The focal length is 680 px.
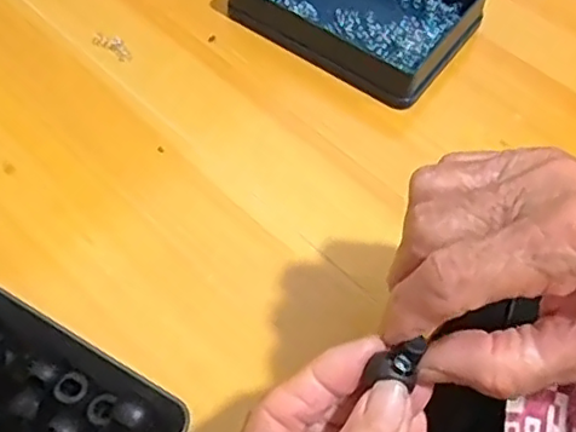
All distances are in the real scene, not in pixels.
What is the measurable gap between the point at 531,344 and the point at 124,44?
32.4cm

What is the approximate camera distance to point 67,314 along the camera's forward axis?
351 mm

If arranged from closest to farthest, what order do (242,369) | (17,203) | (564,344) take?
1. (564,344)
2. (242,369)
3. (17,203)

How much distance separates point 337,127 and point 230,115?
0.066 meters

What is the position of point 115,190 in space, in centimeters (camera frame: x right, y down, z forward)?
(-9.6, -1.5, 39.0)

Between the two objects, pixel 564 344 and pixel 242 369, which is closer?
pixel 564 344

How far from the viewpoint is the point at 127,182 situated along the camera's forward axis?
15.46 inches

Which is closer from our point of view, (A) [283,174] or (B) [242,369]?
(B) [242,369]

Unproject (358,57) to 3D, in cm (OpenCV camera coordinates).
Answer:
(4.4, -9.8, 41.3)

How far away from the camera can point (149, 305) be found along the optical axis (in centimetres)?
35.4

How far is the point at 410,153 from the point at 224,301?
0.142m

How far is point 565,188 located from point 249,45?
27.9 cm

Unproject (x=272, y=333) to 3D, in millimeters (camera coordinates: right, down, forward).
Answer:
(-7, 58, 345)

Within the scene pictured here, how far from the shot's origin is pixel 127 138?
410 mm

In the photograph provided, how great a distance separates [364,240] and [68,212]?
16.2 cm

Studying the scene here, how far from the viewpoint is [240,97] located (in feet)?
1.399

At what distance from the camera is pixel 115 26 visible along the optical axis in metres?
0.457

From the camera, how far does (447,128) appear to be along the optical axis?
412 mm

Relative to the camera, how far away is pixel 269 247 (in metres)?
0.370

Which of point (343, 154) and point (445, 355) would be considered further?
point (343, 154)

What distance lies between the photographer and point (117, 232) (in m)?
0.375

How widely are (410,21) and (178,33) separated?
0.157 metres

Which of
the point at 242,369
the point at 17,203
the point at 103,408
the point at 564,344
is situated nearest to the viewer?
the point at 564,344
